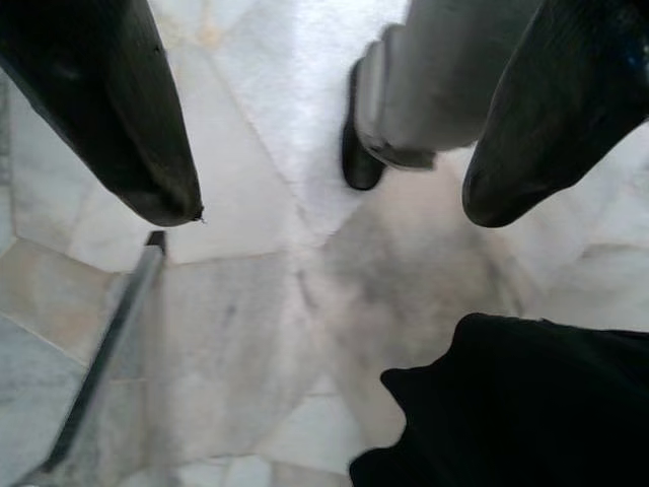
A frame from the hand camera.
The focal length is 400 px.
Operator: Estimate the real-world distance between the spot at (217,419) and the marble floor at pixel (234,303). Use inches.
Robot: Around 7.1 in.
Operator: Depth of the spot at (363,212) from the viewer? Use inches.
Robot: 23.8 in or so.
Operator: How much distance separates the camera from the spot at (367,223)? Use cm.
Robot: About 60.5 cm.
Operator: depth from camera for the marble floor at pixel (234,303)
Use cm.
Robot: Roughly 60.3 cm from the viewpoint.
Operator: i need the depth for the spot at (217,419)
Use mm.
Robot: About 610 mm.
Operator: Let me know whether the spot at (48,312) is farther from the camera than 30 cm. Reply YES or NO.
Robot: YES.
